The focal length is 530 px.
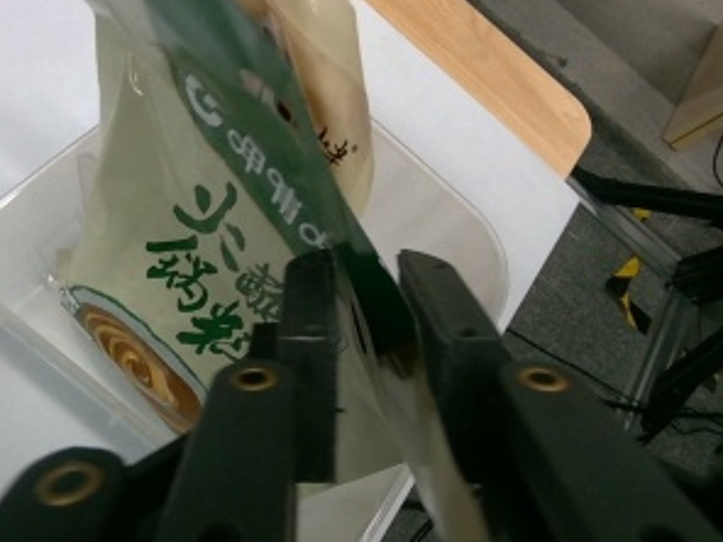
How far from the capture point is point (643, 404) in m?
1.112

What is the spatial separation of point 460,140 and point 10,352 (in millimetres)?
247

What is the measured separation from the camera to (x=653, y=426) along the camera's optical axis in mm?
1098

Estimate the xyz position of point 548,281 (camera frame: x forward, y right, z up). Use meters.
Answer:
(1.132, 0.383, -0.022)

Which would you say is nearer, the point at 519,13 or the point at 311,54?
the point at 311,54

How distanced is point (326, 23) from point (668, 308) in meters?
1.325

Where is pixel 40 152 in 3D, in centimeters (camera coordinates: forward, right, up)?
(21.7, -13.9, 5.1)

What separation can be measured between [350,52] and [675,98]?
1655 mm

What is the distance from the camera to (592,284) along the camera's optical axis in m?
1.174

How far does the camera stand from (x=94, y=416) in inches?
7.71

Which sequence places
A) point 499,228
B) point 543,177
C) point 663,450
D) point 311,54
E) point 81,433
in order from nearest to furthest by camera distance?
point 311,54 < point 81,433 < point 499,228 < point 543,177 < point 663,450

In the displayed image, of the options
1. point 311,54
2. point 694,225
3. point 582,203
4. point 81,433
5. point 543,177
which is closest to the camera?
point 311,54

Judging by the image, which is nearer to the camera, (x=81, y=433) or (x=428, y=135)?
(x=81, y=433)

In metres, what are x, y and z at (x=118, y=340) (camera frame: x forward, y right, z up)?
(0.164, -0.078, -0.022)

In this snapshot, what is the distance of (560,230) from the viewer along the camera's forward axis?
1.041 feet

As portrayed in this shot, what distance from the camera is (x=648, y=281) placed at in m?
1.233

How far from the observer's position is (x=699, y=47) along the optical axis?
5.140 ft

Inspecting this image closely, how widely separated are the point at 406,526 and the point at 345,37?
3.086 ft

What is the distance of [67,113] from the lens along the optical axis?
226 mm

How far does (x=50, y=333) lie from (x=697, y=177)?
1.540 meters

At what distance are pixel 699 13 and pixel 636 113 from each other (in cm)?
53.7

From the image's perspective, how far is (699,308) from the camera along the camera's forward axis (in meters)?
1.243

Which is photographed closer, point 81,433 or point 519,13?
point 81,433
